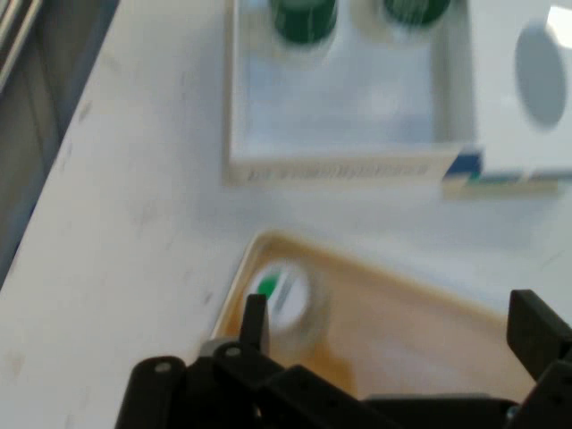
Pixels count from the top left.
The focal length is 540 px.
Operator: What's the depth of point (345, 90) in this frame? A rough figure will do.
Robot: 51 centimeters
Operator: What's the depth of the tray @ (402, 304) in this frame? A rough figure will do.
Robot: 46 centimeters
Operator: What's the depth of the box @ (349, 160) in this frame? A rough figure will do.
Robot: 45 centimeters
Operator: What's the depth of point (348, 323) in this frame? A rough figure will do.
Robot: 46 centimeters
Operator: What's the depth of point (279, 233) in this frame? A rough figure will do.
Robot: 48 centimeters
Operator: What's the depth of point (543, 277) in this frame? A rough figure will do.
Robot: 46 centimeters
